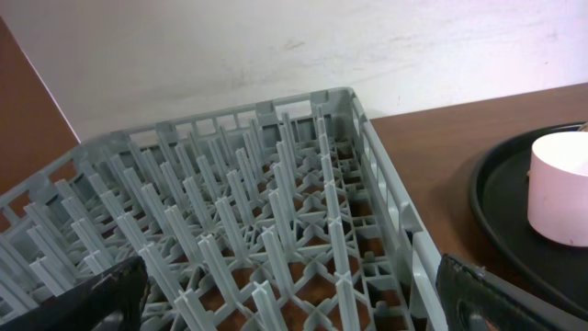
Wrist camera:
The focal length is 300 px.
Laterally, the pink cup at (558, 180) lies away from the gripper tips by 8.5 in to the right.
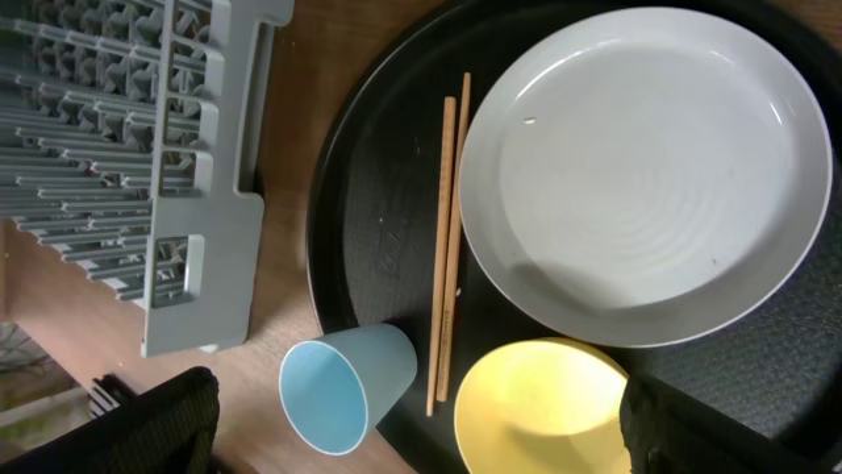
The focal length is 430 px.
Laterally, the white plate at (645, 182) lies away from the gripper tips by 5.2 in to the right.
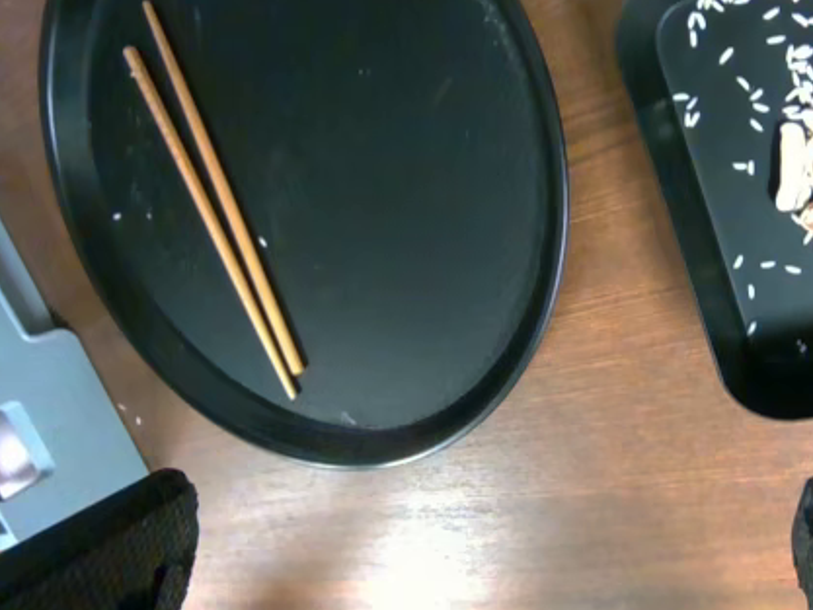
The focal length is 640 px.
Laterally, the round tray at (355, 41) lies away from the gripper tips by 2.9 in to the left.
